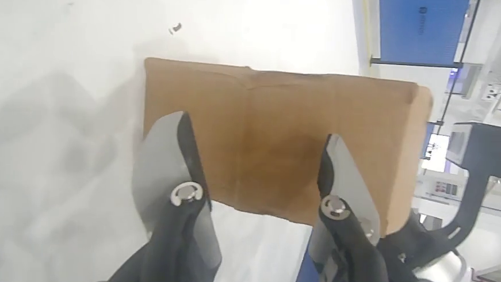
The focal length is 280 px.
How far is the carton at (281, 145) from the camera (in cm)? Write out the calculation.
Actual size ≈ 7.7 cm
Endpoints: (274, 216), (290, 73)
Size in the image = √((290 - 274)² + (216 - 73)²) = 144 px
Distance = focal length × actual size / size in the image = 280 × 7.7 / 144 = 15.0 cm
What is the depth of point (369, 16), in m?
3.348
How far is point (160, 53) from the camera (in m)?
0.185
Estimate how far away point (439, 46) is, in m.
3.285
